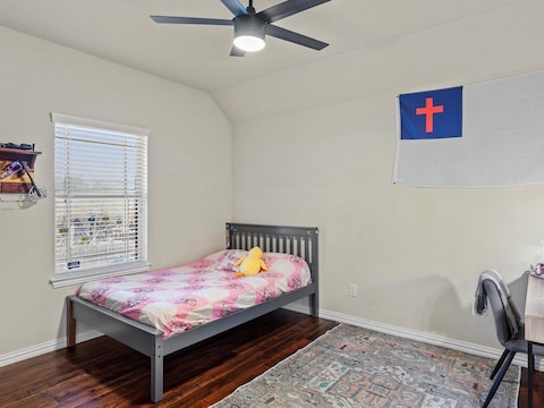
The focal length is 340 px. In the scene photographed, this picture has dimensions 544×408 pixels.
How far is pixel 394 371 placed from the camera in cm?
258

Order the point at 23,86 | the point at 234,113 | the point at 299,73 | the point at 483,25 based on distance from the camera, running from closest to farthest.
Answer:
the point at 483,25 < the point at 23,86 < the point at 299,73 < the point at 234,113

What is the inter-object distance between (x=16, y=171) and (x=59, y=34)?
118 cm

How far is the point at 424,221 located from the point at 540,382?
1457 mm

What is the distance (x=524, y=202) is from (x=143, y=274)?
138 inches

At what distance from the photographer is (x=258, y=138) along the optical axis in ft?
14.6

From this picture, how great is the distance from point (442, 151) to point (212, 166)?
274 centimetres

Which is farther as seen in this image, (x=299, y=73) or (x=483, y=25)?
(x=299, y=73)

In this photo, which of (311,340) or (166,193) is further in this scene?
(166,193)

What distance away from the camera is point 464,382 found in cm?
238

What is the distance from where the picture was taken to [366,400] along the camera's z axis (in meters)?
2.21

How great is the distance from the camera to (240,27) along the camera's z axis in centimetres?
203

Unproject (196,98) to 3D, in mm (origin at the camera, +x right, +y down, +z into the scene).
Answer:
(-915, -1301, 4267)

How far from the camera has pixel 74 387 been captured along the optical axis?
8.21ft

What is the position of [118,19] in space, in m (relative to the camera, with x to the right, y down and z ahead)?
(-1.16, -1.40, 2.67)

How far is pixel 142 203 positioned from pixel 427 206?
2.93 meters

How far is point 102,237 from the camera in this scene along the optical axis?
350cm

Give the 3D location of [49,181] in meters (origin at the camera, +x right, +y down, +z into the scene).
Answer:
(-1.93, -0.19, 3.10)

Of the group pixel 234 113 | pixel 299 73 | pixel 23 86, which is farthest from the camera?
pixel 234 113

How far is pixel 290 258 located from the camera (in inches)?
149

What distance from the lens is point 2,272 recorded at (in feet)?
9.37

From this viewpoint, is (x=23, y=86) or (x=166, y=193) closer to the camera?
(x=23, y=86)

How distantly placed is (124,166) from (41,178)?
2.49ft
